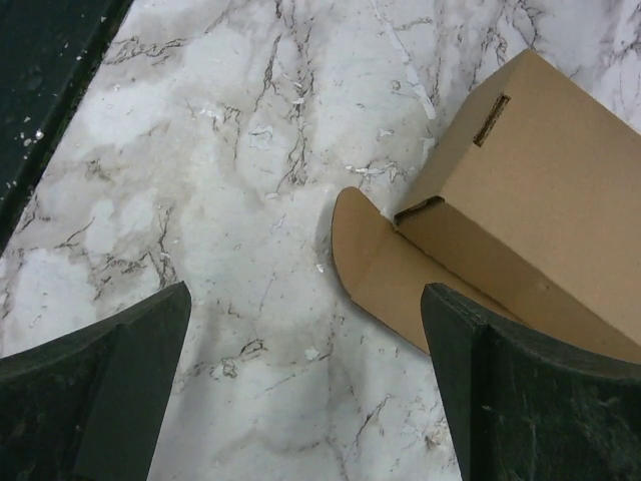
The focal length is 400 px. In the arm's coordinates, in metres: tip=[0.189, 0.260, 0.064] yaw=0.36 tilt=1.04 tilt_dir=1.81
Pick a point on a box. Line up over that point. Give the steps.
Box: at (519, 215)
Spot straight below the gripper: (287, 293)
Offset right in the image: about 0.093 m
Offset up in the image: about 0.031 m
Image right, in the arm's axes = (cos(yaw), sin(yaw)) = (cos(0.36), sin(0.36)) = (0.936, 0.352)
Image up, in the arm's axes = (-sin(yaw), cos(yaw)) = (-0.352, 0.936)
Move = offset right * image right + offset up * image up = 0.093 * (0.936, 0.352) + 0.031 * (-0.352, 0.936) = (0.076, 0.062) m
New position = tip + move = (0.189, 0.260) + (0.076, 0.062) = (0.265, 0.322) m
Length of the move = sqrt(0.076^2 + 0.062^2) = 0.098 m
Lined up before moving (within 0.02 m)? 0.098 >= 0.02, so no
